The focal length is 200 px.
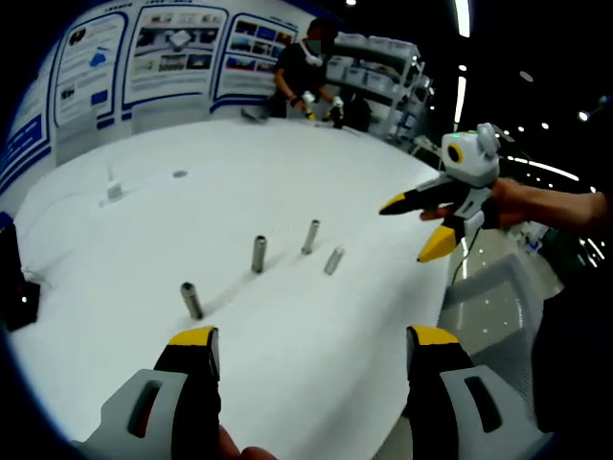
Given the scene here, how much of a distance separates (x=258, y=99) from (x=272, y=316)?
8.641 feet

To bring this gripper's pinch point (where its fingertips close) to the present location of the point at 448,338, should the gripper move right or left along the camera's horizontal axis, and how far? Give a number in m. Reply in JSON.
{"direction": "right", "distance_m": 0.069}

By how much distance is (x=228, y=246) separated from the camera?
282 mm

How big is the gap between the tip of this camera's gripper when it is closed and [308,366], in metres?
0.106

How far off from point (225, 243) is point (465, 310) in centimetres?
41.6

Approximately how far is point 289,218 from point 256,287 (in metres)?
0.160

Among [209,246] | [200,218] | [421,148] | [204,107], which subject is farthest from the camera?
[421,148]

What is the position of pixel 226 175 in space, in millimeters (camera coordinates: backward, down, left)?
(-436, -139, 195)

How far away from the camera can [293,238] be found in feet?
1.094

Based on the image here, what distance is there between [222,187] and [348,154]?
0.606m

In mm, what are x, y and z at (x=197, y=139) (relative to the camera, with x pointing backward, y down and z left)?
(-600, -347, 407)

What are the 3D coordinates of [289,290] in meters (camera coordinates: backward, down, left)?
(-0.254, 0.072, 0.026)

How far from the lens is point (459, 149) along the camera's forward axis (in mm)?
181

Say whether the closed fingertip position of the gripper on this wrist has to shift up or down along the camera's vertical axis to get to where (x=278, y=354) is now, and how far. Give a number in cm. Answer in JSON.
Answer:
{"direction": "down", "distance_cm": 6.8}

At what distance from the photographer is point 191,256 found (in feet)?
0.818

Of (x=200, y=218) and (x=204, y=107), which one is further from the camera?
(x=204, y=107)

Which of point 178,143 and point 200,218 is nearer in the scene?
point 200,218

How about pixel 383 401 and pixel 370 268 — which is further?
pixel 370 268

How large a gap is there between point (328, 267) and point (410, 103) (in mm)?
3405

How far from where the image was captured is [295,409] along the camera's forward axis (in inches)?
5.64

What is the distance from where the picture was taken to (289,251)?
30.7 centimetres

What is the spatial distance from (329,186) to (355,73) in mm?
2437

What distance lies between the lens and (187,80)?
1269mm

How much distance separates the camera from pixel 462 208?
0.182m

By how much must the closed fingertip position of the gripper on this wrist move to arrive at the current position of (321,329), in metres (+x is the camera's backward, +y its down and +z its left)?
(-0.107, 0.053, -0.010)

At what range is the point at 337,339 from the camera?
0.216 m

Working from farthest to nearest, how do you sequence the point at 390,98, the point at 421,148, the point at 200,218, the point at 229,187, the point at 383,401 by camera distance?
the point at 421,148 > the point at 390,98 > the point at 229,187 > the point at 200,218 > the point at 383,401
